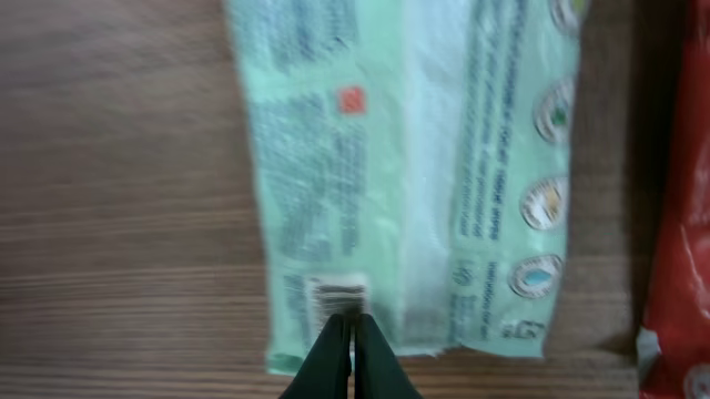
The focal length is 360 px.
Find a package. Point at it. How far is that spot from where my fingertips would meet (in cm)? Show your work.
Where the fingertips would meet: pixel (350, 330), depth ≈ 9.5 cm
Package: pixel (411, 92), depth ≈ 9.5 cm
Forward = object depth - fingertip depth = 9.5 - 9.5 = 0.0 cm
Right of the fingertips ≈ 1.6 cm
Down from the fingertips ≈ -6.3 cm
Distance = √(forward² + right² + down²) = √(0.0² + 1.6² + (-6.3)²) = 6.5 cm
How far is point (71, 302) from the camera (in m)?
0.14
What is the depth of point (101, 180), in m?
0.12
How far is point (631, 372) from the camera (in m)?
0.12
